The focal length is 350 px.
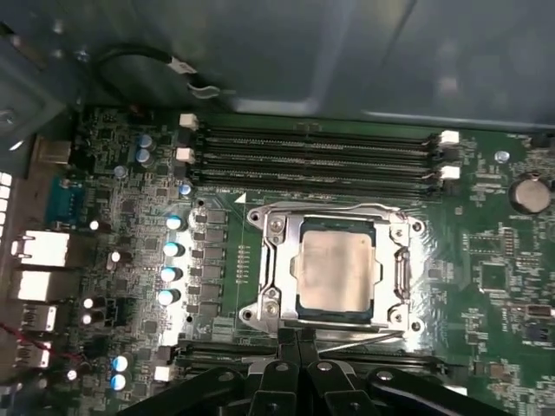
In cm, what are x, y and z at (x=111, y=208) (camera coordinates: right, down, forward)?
(-9.6, -0.2, 20.0)

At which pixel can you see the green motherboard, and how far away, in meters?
[494,259], 0.197 meters

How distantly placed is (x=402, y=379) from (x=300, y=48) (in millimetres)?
136

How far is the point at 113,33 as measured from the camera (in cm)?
14.7

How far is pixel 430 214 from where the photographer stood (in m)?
0.201

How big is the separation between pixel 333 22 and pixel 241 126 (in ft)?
0.294

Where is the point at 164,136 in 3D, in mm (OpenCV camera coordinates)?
(-67, -46, 208)

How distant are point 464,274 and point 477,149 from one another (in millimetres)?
76

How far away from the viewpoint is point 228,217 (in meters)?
0.199

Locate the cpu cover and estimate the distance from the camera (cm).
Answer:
(282,259), 19.1 cm

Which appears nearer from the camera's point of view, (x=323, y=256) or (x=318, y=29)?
(x=318, y=29)

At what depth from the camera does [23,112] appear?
144 mm

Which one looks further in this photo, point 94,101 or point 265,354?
point 94,101

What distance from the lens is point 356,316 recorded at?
18.8 centimetres

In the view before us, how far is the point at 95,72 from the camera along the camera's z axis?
16.2cm

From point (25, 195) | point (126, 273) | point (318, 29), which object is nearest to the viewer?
point (318, 29)

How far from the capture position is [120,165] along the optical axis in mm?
204

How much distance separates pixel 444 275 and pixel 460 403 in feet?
0.373

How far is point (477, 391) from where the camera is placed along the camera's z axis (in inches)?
7.33
